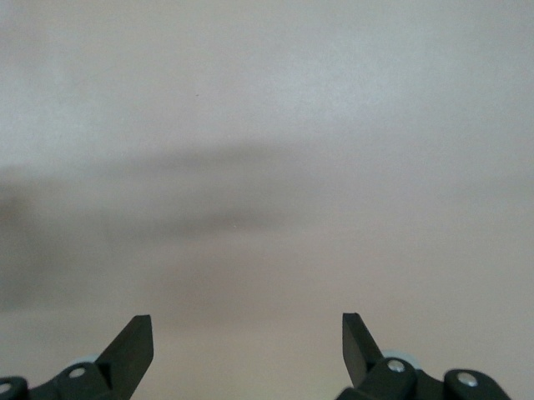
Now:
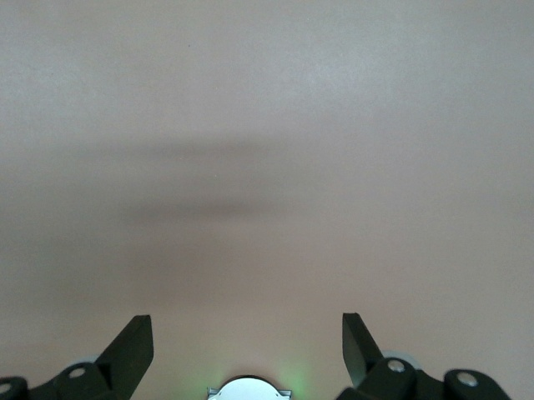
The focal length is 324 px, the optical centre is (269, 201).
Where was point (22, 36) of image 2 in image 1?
[29, 102]
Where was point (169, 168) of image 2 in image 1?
[185, 222]
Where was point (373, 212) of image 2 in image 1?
[406, 251]
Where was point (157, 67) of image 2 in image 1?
[165, 120]
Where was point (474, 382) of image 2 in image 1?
on the gripper
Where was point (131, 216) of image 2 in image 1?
[148, 273]
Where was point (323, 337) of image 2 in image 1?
hidden
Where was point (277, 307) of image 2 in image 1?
[309, 358]
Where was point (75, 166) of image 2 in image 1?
[88, 226]
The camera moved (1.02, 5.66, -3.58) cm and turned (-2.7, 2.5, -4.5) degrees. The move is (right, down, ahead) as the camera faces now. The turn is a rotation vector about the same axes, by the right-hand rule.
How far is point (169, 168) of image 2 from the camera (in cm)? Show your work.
In image 1: (185, 222)
Lens distortion: small
Corrected for the turn = (185, 222) rotated by (2.7, -2.5, 4.5) degrees = (169, 200)
Shift in y = 200 - 168 = 32 px
Pixels from centre = 200 - 201 = -1 px
Depth = (focal length · move down - pixels from centre · move ahead) / shift = (324 · 5.66 - (-1) · (-3.58)) / 32 = (1833.84 - 3.58) / 32 = 1830.26 / 32 = 57.2 cm
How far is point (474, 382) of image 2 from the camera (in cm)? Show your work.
In image 1: it moves with the camera, so can't triangulate
Depth by eye ≈ 9.2 cm
